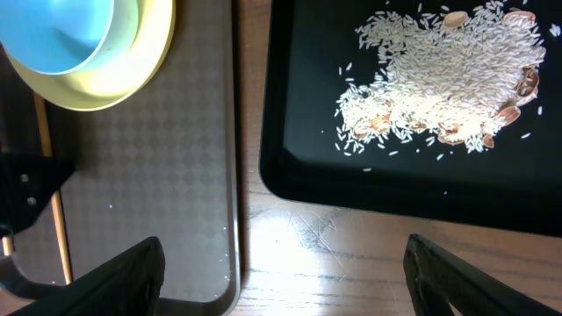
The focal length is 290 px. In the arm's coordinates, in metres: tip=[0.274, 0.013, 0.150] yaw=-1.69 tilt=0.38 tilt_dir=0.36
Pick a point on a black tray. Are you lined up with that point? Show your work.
Black tray: pixel (493, 189)
Going straight down, the gripper lands at: (312, 179)
Error right in the picture ≈ 0.143 m
Error up in the picture ≈ -0.003 m
Picture right, in the arm's axes = (cos(yaw), sin(yaw)) = (cos(-1.69), sin(-1.69)) = (-0.119, -0.993)
Picture up, in the arm's axes = (-sin(yaw), cos(yaw)) = (0.993, -0.119)
Move = error right * picture right + error up * picture up = 0.143 * (-0.119, -0.993) + (-0.003) * (0.993, -0.119) = (-0.020, -0.142) m
Target = tip + move = (0.274, 0.013) + (-0.020, -0.142) = (0.254, -0.129) m
Length of the move = sqrt((-0.020)^2 + (-0.142)^2) = 0.143 m
Lined up (within 0.02 m)? 0.143 >= 0.02, so no
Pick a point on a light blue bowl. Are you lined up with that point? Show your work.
Light blue bowl: pixel (55, 31)
Going straight down, the gripper lands at: (312, 179)
Error right in the picture ≈ -0.245 m
Error up in the picture ≈ 0.137 m
Picture right, in the arm's axes = (cos(yaw), sin(yaw)) = (cos(-1.69), sin(-1.69)) = (-0.119, -0.993)
Picture up, in the arm's axes = (-sin(yaw), cos(yaw)) = (0.993, -0.119)
Move = error right * picture right + error up * picture up = -0.245 * (-0.119, -0.993) + 0.137 * (0.993, -0.119) = (0.165, 0.227) m
Target = tip + move = (0.274, 0.013) + (0.165, 0.227) = (0.439, 0.240) m
Length of the move = sqrt(0.165^2 + 0.227^2) = 0.281 m
Lined up (within 0.02 m)? 0.281 >= 0.02, so no
